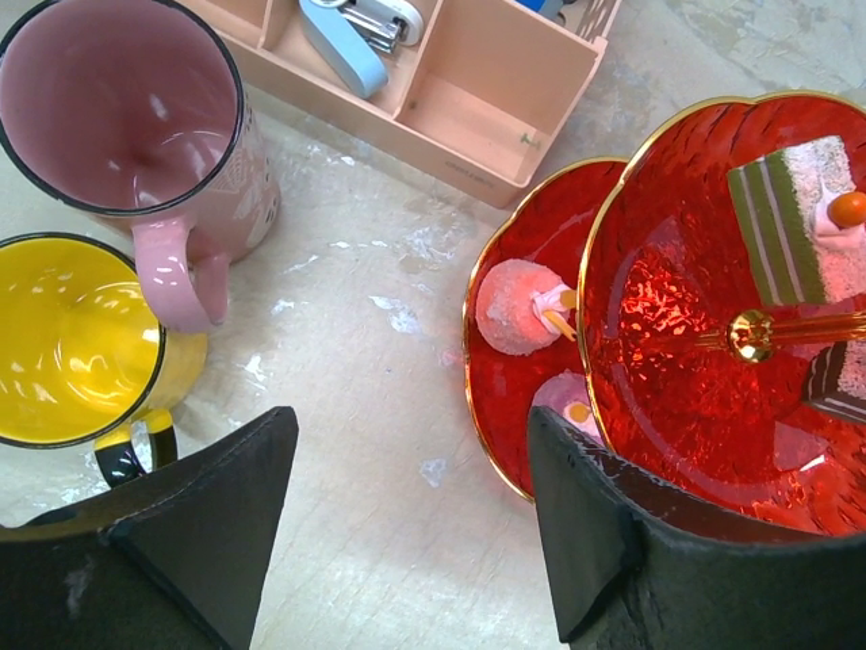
[request] how far left-right is the pink sweet at column 509, row 325 relative to the hand
(in meters) Format: JSON Use signs: + is right.
[reply] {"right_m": 0.048}
[request] Euclidean distance, fingertips → the pink mug at column 127, row 121? (in meters) Format: JSON
[reply] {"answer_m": 0.223}
[request] State the lateral offset of the yellow mug at column 91, row 366 with respect to the gripper tips. (in meters) Format: JSON Positive means right.
[reply] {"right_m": -0.182}
